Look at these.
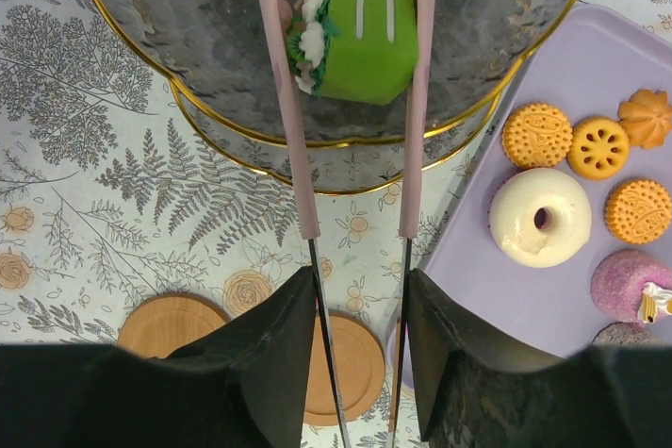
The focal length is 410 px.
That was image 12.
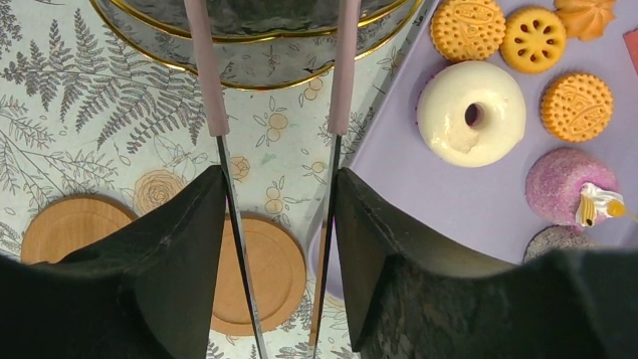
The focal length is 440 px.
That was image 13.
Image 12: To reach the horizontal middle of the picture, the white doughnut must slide left.
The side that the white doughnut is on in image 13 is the right.
